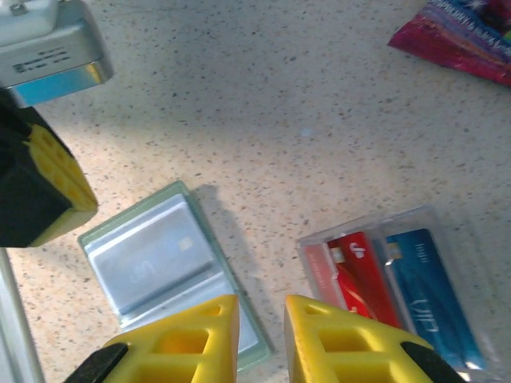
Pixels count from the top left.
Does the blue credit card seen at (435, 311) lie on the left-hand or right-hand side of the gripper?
right
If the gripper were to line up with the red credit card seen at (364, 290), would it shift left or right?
right
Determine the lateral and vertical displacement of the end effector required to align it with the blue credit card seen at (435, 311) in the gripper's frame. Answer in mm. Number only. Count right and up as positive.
[106, -73]
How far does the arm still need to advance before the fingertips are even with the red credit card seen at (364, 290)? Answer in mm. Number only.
87
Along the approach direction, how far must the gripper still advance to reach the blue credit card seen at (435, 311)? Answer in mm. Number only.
68
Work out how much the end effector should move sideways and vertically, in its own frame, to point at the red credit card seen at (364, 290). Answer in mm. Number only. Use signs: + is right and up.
[69, -74]
